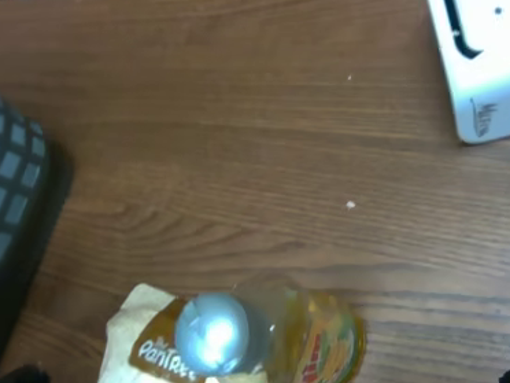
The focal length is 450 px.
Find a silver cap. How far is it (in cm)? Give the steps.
Position in the image: (211, 331)
Endpoints: (211, 294), (211, 375)
Apparent span = 375 − 294 = 81 px
Real span ≈ 2.8 cm
Depth = focal length × real span / apparent span = 450 × 2.8 / 81 = 15.6 cm
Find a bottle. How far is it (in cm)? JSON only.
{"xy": [269, 337], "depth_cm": 17.7}
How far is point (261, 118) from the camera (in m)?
0.387
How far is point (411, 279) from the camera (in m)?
0.300
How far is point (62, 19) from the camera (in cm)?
55.1
